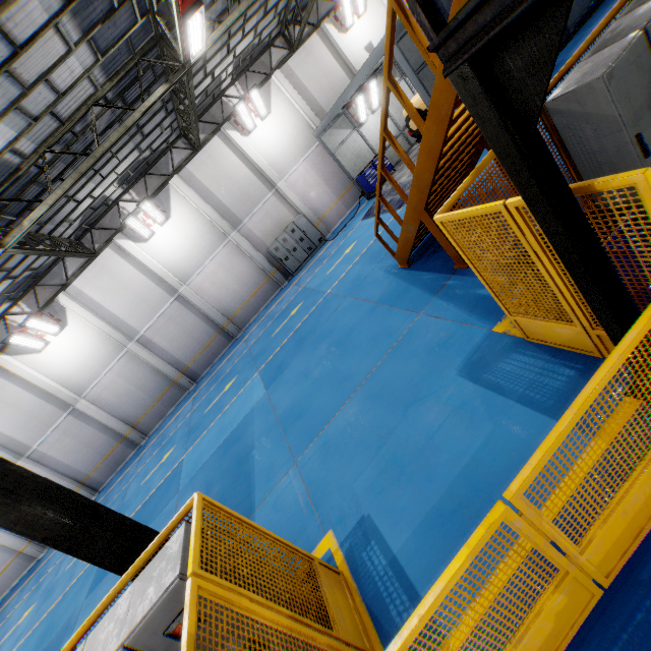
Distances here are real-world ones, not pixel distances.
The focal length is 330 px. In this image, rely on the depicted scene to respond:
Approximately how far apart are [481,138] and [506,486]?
6445 mm

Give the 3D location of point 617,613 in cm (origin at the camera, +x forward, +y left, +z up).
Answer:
(237, -213, -210)

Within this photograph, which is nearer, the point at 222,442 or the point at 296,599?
the point at 296,599

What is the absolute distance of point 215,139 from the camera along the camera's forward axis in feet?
56.3

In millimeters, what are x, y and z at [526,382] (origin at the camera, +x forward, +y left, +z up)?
(4098, -2529, -723)

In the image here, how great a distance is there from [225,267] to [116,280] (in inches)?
215

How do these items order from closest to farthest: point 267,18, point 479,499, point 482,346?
point 479,499, point 482,346, point 267,18

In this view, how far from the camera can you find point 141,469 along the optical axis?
588 inches

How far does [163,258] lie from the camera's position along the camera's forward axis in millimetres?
17344

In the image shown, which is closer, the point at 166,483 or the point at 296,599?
the point at 296,599

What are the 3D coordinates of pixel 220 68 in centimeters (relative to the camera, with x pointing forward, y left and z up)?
(1481, 479, 1169)

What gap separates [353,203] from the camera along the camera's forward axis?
20141 mm

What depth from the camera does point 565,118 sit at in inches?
148

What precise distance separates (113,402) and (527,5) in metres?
21.3

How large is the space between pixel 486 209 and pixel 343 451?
443 centimetres

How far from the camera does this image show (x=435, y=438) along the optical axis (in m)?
4.52

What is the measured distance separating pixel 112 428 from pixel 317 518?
17.3 meters

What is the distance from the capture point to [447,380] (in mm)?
5082

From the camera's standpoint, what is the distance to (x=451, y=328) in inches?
231

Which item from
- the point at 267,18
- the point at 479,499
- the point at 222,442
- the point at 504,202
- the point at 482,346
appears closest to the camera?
the point at 504,202

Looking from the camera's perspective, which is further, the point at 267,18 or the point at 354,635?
the point at 267,18

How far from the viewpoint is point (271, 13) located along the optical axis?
14820 mm

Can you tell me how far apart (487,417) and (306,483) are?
11.2ft
